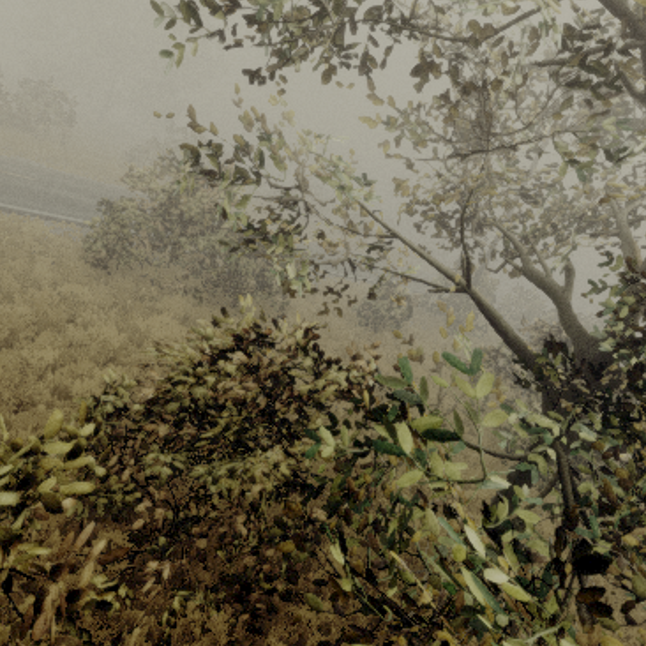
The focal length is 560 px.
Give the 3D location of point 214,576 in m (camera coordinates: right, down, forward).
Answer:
(-1.08, 2.66, 6.09)

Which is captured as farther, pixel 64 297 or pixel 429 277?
pixel 429 277

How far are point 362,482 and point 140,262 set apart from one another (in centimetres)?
1201

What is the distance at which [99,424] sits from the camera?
3438mm

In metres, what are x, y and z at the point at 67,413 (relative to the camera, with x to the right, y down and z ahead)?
(-3.25, 1.20, 7.91)

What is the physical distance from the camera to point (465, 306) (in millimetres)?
25174

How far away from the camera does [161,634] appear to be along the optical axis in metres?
5.49

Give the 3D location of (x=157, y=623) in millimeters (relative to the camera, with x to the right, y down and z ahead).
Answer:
(-1553, 2938, 5741)

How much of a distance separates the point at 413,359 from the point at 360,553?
2975mm

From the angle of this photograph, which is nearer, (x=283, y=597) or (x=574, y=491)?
(x=574, y=491)

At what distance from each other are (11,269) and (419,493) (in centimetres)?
1126

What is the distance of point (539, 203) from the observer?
9108 millimetres

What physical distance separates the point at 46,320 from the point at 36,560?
5537 mm

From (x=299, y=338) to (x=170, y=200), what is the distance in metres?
9.49

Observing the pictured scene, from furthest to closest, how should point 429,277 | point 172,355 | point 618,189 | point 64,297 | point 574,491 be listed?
point 429,277 > point 64,297 > point 618,189 > point 172,355 > point 574,491

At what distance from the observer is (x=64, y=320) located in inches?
420

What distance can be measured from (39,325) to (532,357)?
27.2 feet

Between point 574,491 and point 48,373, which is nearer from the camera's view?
point 574,491

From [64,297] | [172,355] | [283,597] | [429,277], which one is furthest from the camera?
[429,277]

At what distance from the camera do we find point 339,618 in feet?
20.7

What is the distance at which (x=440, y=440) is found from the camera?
2889mm
